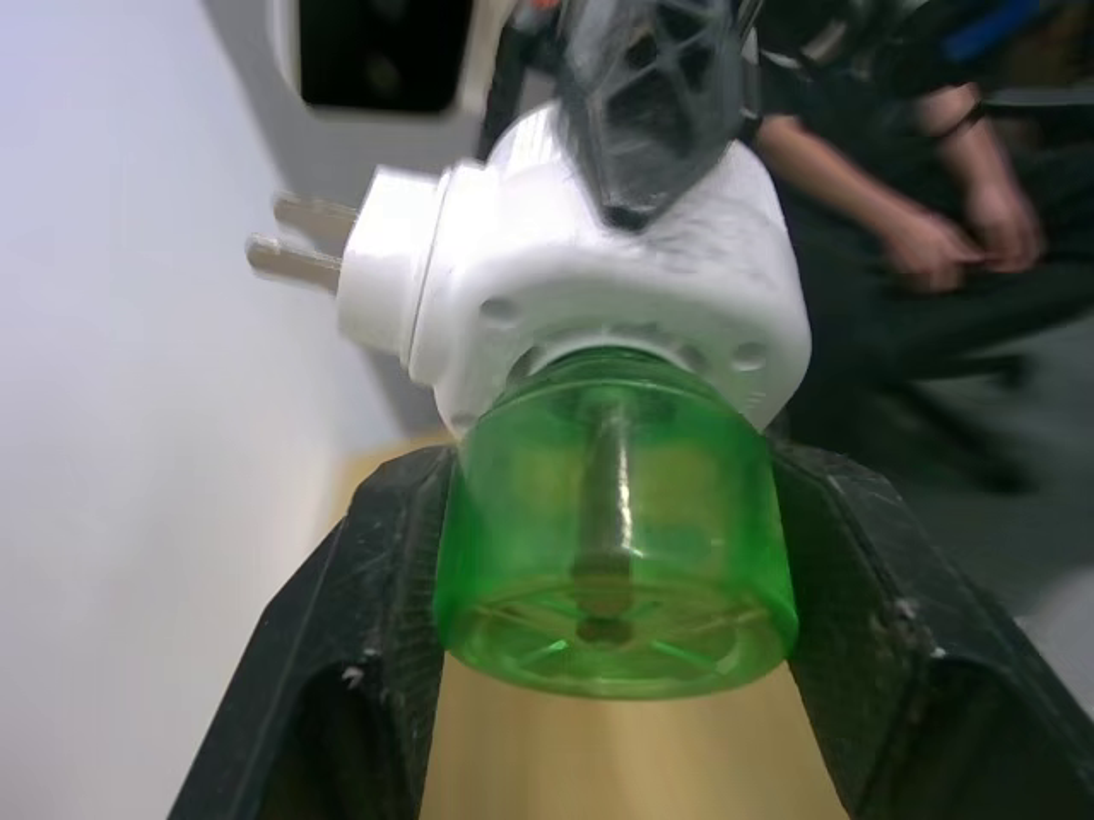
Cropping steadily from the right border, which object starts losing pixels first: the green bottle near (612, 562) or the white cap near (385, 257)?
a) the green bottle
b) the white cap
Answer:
a
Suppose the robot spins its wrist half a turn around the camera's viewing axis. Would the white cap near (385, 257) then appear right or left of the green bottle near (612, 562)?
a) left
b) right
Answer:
b
